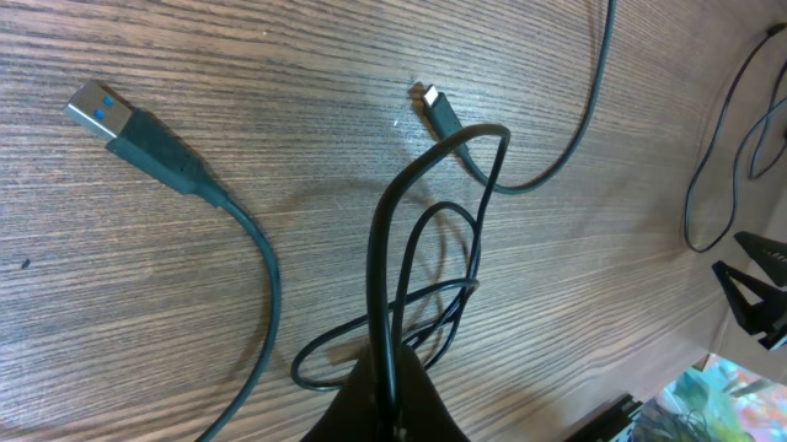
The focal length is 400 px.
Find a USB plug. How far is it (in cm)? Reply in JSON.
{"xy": [124, 127], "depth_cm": 11.1}
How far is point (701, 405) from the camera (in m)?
2.020
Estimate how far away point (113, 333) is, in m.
0.136
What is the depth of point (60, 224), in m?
0.118
